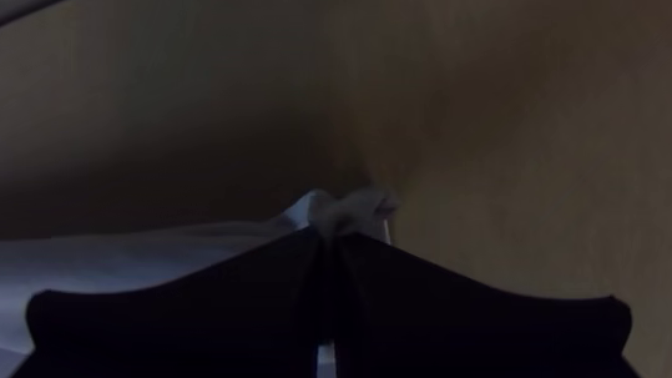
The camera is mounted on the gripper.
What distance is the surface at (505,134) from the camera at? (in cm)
The depth is 17.3 centimeters.

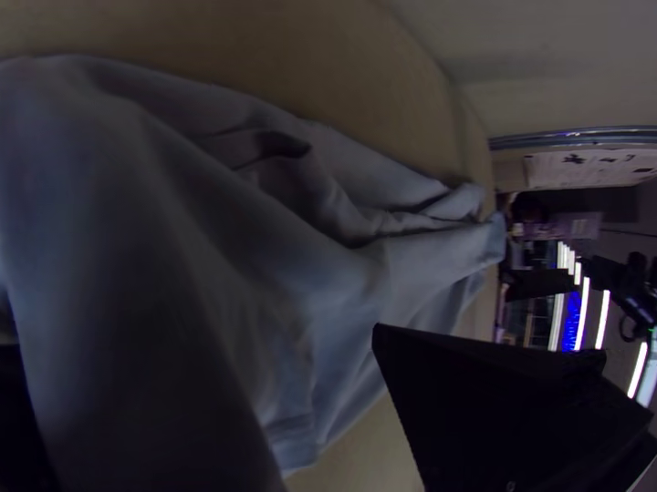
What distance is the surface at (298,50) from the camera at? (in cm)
The depth is 14.8 centimeters.

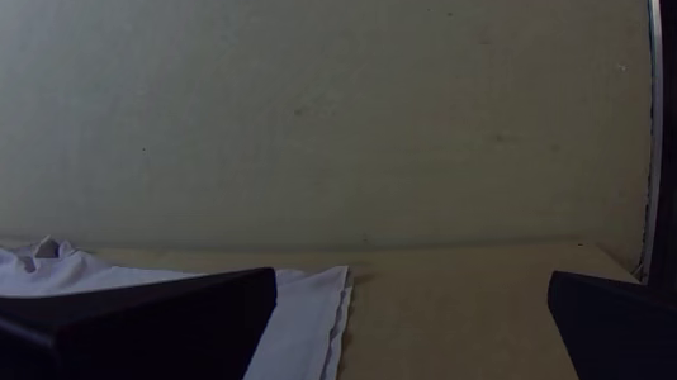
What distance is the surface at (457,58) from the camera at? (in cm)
The depth is 51.9 centimeters.

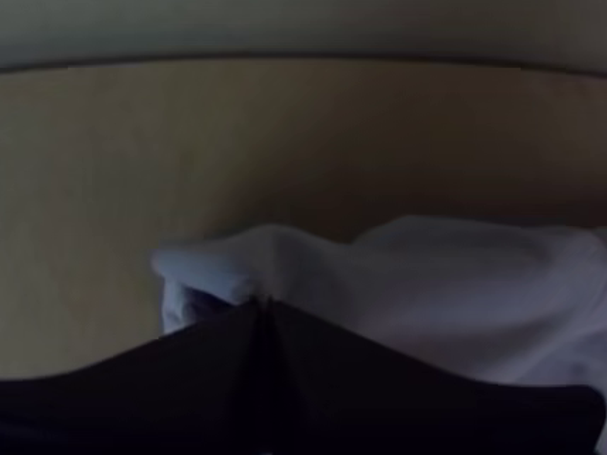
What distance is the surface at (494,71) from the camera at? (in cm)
The depth is 34.1 centimeters.

